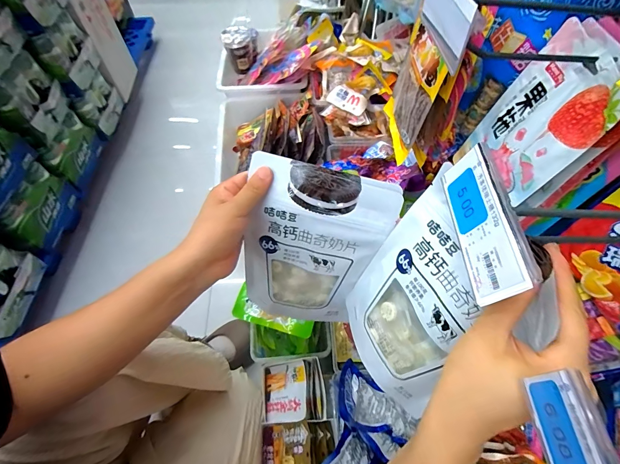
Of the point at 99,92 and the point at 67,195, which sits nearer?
the point at 67,195

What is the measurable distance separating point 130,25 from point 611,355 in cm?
188.8

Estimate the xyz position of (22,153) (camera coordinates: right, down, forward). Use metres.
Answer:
(-0.679, -0.185, 0.745)

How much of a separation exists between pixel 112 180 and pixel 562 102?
3.873 feet

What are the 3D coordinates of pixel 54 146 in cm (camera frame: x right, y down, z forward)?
(-67.8, -22.8, 83.8)

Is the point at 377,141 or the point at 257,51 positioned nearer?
the point at 377,141

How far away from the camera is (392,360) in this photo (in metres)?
0.34

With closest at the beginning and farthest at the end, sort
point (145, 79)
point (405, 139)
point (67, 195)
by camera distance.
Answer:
point (405, 139)
point (67, 195)
point (145, 79)

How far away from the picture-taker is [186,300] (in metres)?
0.31

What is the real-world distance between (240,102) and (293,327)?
70.5 centimetres

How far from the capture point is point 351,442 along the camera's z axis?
1.538 ft

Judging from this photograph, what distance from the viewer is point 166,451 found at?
1.560 ft

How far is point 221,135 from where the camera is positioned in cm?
102.8

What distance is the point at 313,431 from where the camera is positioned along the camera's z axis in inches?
21.63

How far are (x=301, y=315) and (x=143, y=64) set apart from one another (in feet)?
4.91

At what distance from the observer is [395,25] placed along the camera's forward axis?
3.390 feet

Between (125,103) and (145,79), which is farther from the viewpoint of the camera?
(145,79)

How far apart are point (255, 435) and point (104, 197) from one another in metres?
0.88

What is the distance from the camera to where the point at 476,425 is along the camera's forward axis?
20.6 cm

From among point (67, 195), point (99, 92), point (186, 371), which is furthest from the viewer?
point (99, 92)

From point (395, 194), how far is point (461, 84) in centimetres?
23.5

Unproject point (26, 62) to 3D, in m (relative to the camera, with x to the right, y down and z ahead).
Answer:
(-0.684, -0.409, 0.761)

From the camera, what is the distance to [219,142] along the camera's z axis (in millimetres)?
1009
